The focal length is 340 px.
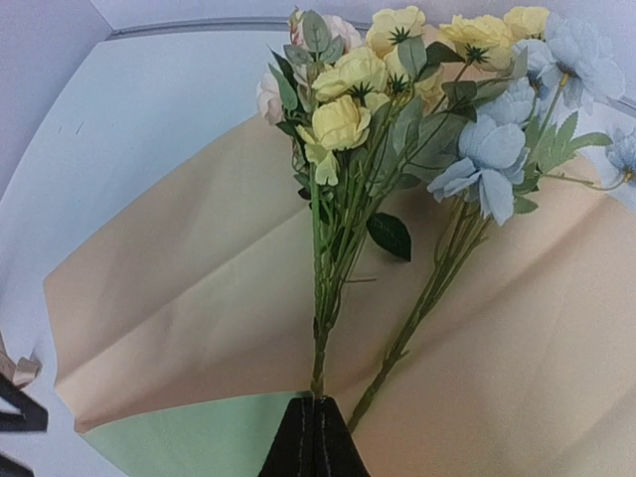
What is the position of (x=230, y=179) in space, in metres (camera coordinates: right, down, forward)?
(-0.075, -0.055, 0.309)

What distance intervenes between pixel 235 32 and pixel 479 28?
0.317 metres

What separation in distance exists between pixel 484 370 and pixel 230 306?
0.201m

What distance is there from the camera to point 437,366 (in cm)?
21.9

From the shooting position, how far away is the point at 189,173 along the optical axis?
32.4 cm

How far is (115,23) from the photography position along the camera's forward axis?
0.503 meters

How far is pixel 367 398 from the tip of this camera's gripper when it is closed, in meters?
0.147

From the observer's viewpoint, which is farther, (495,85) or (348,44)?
(348,44)

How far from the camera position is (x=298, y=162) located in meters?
0.277

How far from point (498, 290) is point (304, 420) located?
20.4cm

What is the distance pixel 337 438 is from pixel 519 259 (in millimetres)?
221

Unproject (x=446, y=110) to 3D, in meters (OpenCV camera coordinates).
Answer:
(0.091, -0.086, 0.207)

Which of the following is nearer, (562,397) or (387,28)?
(562,397)

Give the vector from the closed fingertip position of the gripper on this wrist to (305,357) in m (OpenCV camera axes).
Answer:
(-0.006, 0.036, 0.149)

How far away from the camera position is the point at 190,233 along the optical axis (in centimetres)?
30.0

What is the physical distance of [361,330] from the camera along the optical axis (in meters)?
0.239

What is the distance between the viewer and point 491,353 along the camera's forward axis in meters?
0.212

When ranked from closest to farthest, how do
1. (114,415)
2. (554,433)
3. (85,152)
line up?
(554,433)
(114,415)
(85,152)

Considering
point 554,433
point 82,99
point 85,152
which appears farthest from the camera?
point 82,99

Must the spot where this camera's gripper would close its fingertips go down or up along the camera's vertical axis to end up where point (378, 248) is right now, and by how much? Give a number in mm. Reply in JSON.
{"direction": "up", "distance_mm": 44}

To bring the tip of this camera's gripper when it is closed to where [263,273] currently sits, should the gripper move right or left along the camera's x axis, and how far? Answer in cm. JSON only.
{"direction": "left", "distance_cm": 4.0}

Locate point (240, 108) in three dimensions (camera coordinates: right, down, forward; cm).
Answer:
(-7.3, -13.7, 33.7)

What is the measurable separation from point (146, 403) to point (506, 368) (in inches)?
11.62

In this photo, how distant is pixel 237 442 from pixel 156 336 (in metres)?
0.116

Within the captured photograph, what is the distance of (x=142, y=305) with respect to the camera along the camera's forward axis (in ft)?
0.944

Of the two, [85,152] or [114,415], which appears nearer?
[114,415]

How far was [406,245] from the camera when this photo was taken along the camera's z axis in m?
0.251
